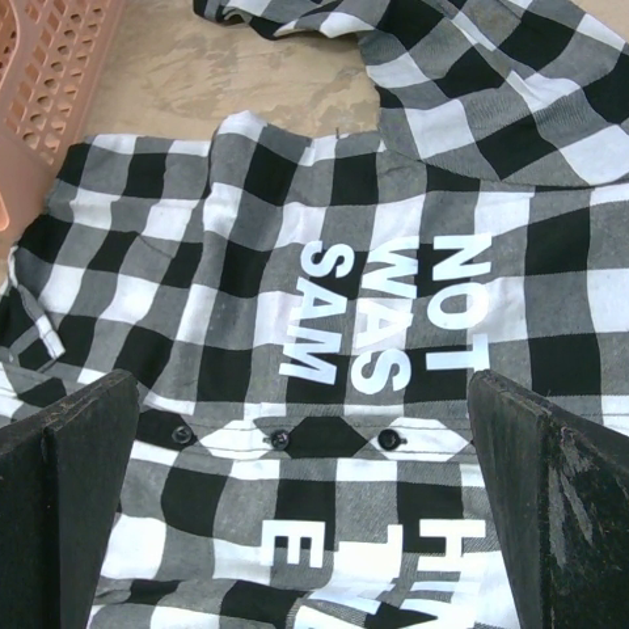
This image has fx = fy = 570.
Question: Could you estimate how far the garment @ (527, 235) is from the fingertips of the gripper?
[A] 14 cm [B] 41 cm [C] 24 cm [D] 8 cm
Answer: C

